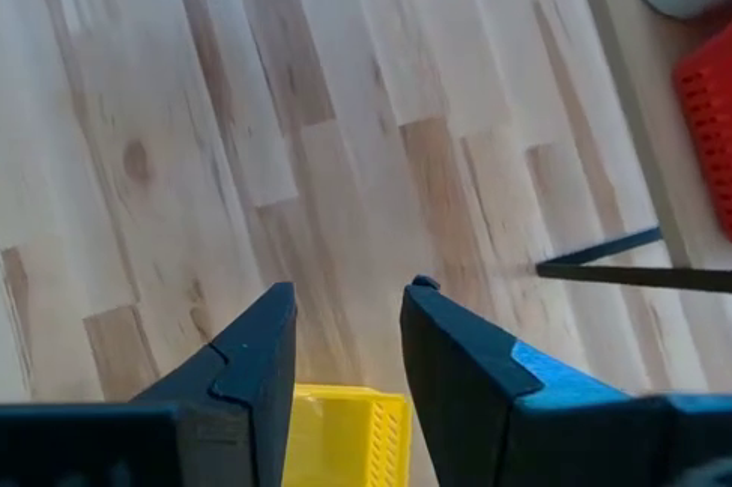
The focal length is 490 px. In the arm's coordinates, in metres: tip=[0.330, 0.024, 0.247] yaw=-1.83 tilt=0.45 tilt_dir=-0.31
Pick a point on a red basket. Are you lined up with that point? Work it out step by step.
Red basket: pixel (725, 78)
Going straight down, the gripper lands at: (309, 273)
Offset right in the picture ≈ 0.168 m
Offset up in the picture ≈ 0.085 m
Picture right, in the arm's axes = (cos(yaw), sin(yaw)) = (cos(-1.83), sin(-1.83)) = (-0.256, -0.967)
Picture up, in the arm's axes = (-sin(yaw), cos(yaw)) = (0.967, -0.256)
Move = offset right × picture right + offset up × picture up = 0.168 × (-0.256, -0.967) + 0.085 × (0.967, -0.256) = (0.039, -0.184) m
Target = tip + move = (0.330, 0.024) + (0.039, -0.184) = (0.369, -0.160) m
Distance to move = √(0.039² + (-0.184)²) = 0.188 m
Lined up (within 0.02 m)? 0.188 ≥ 0.02, so no
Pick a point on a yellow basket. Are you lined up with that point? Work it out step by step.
Yellow basket: pixel (347, 448)
Going straight down, the gripper lands at: (309, 273)
Offset right in the picture ≈ 0.027 m
Offset up in the picture ≈ -0.123 m
Picture right, in the arm's axes = (cos(yaw), sin(yaw)) = (cos(-1.83), sin(-1.83)) = (-0.256, -0.967)
Picture up, in the arm's axes = (-sin(yaw), cos(yaw)) = (0.967, -0.256)
Move = offset right × picture right + offset up × picture up = 0.027 × (-0.256, -0.967) + (-0.123) × (0.967, -0.256) = (-0.126, 0.005) m
Target = tip + move = (0.330, 0.024) + (-0.126, 0.005) = (0.204, 0.029) m
Distance to move = √((-0.126)² + 0.005²) = 0.126 m
Lined up (within 0.02 m)? 0.126 ≥ 0.02, so no
